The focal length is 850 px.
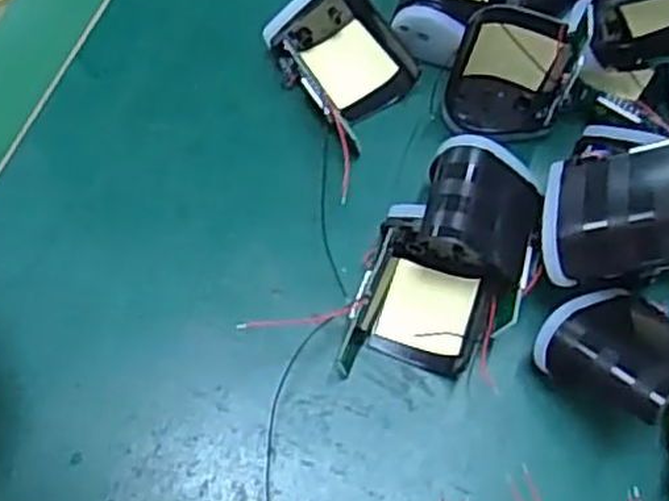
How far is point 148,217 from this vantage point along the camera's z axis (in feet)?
0.862

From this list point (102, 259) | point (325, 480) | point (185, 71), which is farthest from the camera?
point (185, 71)

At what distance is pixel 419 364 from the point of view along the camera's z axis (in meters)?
0.245

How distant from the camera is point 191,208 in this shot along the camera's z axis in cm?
26.4

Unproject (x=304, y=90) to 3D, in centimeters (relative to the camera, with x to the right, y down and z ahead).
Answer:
(-1.0, -5.3, 27.9)

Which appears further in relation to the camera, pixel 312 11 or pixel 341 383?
pixel 312 11

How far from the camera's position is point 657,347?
0.771 ft

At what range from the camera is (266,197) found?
0.268 metres

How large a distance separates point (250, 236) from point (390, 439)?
0.244 ft

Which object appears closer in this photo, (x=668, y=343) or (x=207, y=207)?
(x=668, y=343)

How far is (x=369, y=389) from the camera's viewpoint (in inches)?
9.56

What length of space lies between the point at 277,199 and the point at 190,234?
1.16 inches

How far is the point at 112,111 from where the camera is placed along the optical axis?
27.5 centimetres

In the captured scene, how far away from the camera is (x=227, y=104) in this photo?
0.280 meters

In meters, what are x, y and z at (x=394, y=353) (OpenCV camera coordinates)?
(0.017, 0.030, 0.247)

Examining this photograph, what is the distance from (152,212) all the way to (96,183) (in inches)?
0.78

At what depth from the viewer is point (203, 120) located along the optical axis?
0.912 ft

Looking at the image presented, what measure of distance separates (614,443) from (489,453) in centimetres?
3.7

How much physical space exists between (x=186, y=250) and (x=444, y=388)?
87mm

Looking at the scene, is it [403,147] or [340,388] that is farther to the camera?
[403,147]

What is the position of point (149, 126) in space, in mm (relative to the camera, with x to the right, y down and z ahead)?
(-60, -40, 275)

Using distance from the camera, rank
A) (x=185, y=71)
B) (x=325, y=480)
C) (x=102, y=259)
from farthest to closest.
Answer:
(x=185, y=71) > (x=102, y=259) > (x=325, y=480)

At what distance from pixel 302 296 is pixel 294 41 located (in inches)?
3.38
